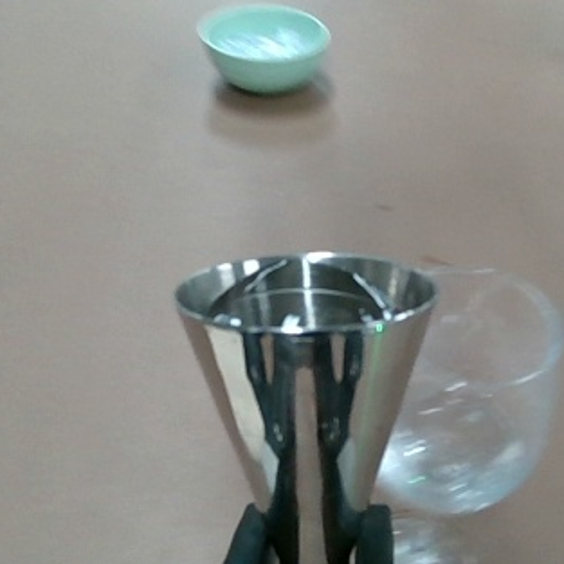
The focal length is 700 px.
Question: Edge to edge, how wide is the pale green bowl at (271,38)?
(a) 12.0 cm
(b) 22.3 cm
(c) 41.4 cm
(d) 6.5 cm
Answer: (a) 12.0 cm

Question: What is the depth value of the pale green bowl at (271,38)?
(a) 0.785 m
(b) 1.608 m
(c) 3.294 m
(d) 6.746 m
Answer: (a) 0.785 m

